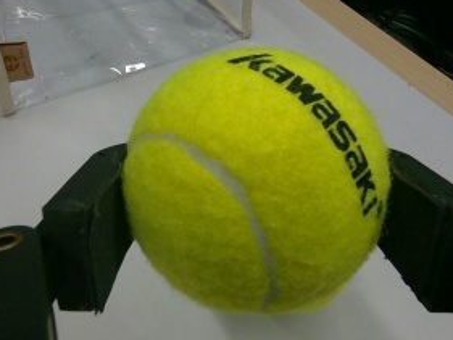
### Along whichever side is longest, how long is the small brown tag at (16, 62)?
close to 2.8 cm

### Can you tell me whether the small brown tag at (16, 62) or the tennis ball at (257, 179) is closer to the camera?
The nearer one is the tennis ball.

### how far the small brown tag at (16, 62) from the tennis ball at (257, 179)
I get 24.5 cm.

